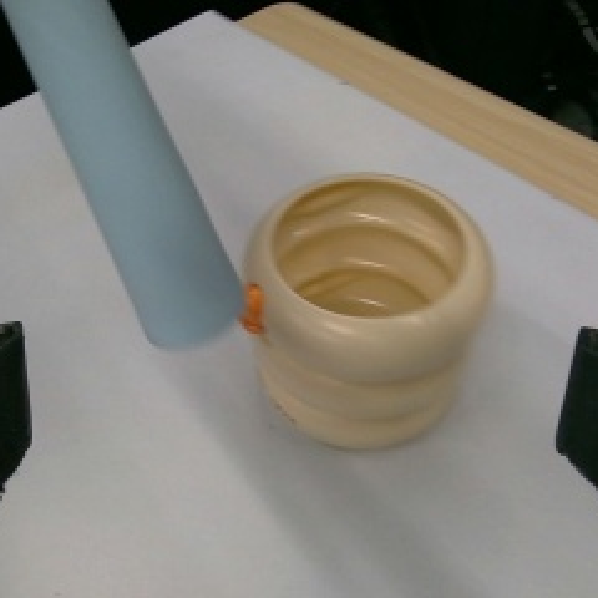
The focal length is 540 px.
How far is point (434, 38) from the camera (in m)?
1.192
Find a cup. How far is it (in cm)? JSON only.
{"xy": [370, 260], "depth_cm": 26.0}
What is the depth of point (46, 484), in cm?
27.6
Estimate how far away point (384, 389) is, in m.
0.218
